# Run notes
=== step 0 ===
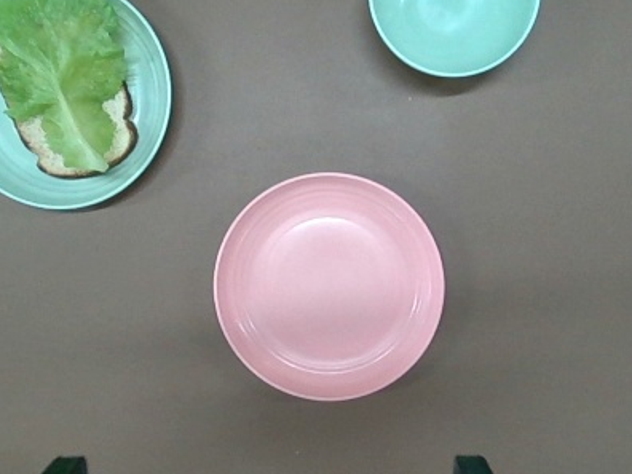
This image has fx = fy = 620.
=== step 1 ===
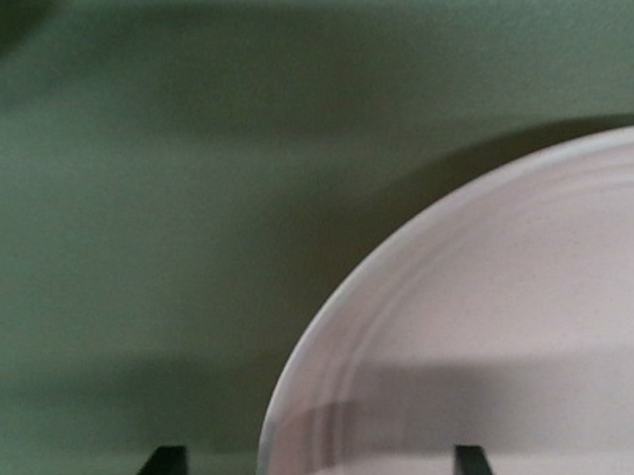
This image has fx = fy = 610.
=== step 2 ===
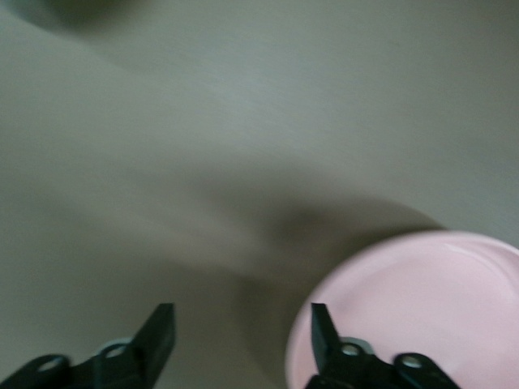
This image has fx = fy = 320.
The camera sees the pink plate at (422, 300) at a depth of 25 centimetres.
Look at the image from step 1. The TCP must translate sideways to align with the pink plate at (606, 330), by 8 centimetres to the right.
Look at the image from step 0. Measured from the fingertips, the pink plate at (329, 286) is 39 centimetres away.
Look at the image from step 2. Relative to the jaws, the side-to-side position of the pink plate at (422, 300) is 14 centimetres to the right.
